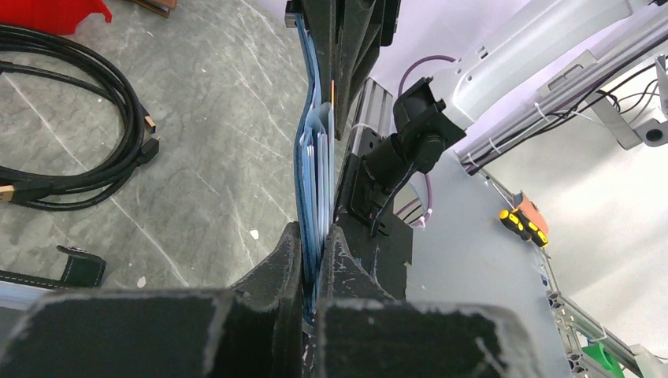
The card holder at (313, 157) is how far from the camera? In centimetres, please.
Around 14.1 cm
Is the distance from the camera to the spot at pixel (78, 172) smaller than the distance from the camera to the spot at pixel (190, 16)?
Yes
Find the depth of the spot at pixel (626, 203). In centimetres, please.
Around 103.5 cm
Which is the far one, the spot at pixel (65, 105) or the spot at pixel (295, 127)?
The spot at pixel (295, 127)
